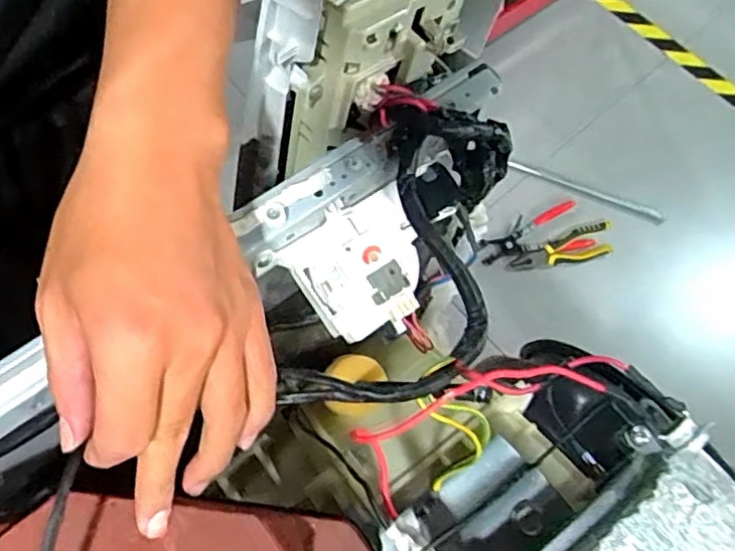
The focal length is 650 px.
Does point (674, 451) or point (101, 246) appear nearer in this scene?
point (101, 246)

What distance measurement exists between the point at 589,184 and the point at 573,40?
0.230m

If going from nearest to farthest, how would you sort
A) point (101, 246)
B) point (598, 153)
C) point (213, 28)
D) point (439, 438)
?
point (101, 246)
point (213, 28)
point (439, 438)
point (598, 153)

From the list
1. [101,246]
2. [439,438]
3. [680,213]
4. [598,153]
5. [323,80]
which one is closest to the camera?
[101,246]

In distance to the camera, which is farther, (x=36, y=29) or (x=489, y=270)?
(x=489, y=270)

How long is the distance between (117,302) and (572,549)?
197mm

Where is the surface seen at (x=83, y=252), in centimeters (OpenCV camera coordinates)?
(-10.1, -0.8, 23.1)

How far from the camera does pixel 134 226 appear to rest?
0.232 meters

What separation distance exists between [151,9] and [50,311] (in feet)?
0.393

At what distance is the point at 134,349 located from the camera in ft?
0.736

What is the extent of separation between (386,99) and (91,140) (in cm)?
15.1

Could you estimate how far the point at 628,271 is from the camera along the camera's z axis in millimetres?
924

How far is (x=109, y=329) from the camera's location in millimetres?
224

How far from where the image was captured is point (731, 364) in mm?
905

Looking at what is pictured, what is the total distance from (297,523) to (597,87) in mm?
865

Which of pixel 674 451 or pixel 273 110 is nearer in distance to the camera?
pixel 674 451

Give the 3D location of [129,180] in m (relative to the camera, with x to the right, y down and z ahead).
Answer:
(-0.087, -0.035, 0.236)

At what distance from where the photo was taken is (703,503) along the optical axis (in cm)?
26.4

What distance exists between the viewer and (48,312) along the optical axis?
0.241m

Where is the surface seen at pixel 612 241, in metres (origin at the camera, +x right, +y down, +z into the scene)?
(0.352, -0.048, 0.931)

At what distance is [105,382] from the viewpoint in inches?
8.92

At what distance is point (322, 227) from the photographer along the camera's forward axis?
0.340 meters

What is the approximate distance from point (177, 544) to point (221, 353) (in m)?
0.085
